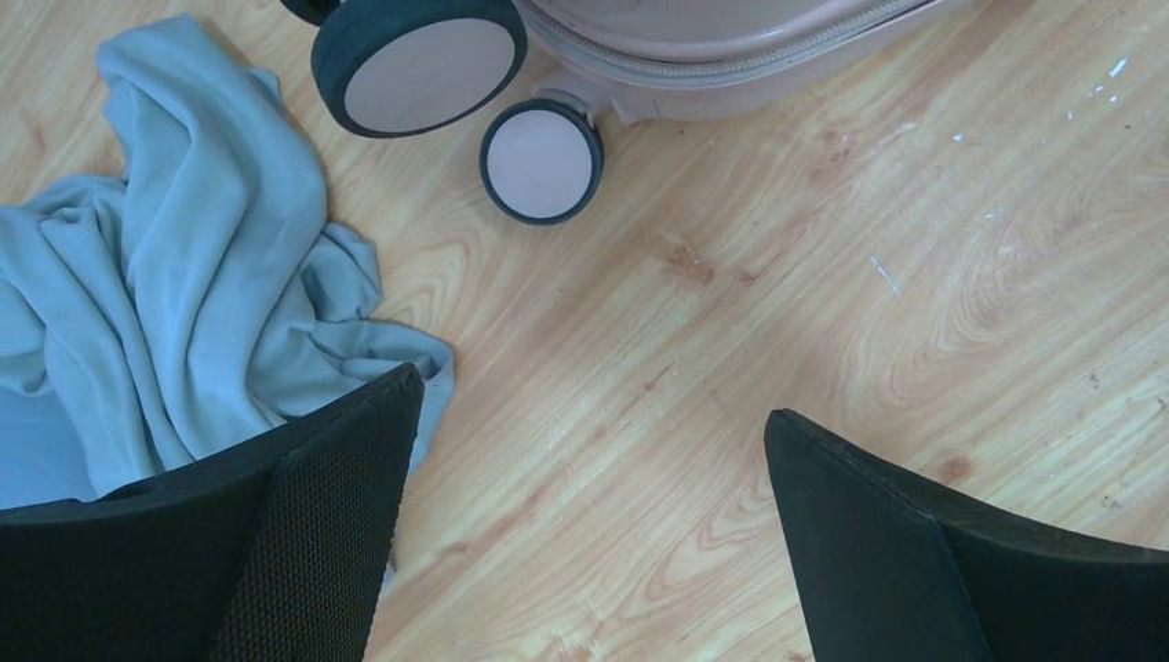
Prompt: Ignore everything else; how wide is the black wheel at pixel (542,152) in cm? No need to be exact. Return JSON.
Response: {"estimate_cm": 6}

Prompt: which is deeper the zipper at pixel (622,68) or the grey cloth at pixel (188,290)
Return JSON.
Response: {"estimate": "grey cloth"}

Prompt: What is the distance between the camera and the black wheel at pixel (542,152) in cm? No need to be exact. Return JSON.
Response: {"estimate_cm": 27}

